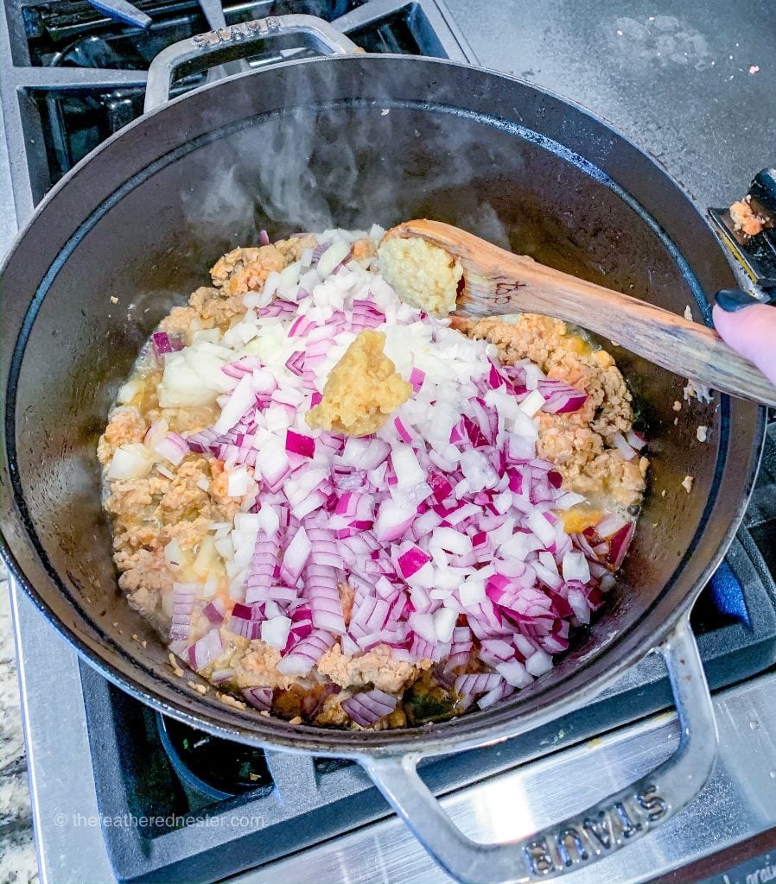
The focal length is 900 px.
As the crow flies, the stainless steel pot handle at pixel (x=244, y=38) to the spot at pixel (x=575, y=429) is 265 mm.
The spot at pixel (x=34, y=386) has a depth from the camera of 425 mm.
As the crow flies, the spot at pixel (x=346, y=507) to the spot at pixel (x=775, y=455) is 217 mm.
